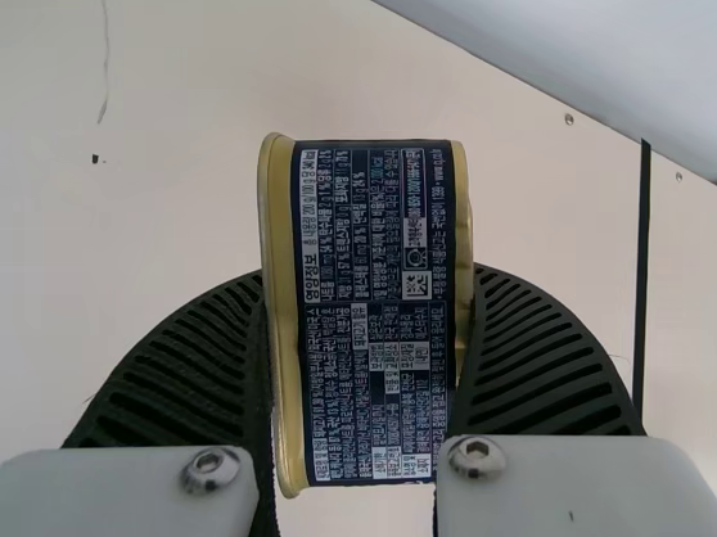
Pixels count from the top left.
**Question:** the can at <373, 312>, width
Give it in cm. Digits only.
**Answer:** 4.6

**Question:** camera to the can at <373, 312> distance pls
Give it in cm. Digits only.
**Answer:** 11.4

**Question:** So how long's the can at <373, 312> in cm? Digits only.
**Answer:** 8.1

